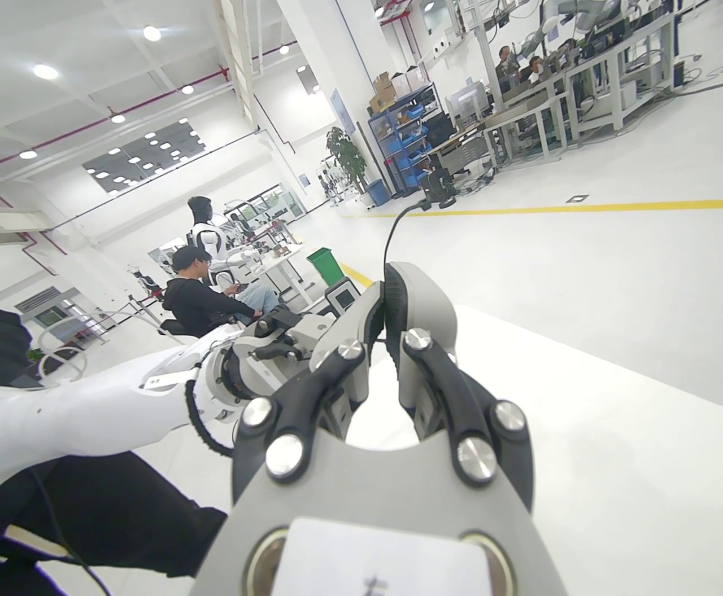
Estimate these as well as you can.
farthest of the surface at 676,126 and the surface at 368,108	The surface at 368,108.
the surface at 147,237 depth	16.6 ft.
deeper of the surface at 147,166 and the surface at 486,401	The surface at 147,166.
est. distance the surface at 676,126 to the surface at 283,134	21.1 ft.
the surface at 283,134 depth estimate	19.1 ft.
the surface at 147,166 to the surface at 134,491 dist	21.8 ft.
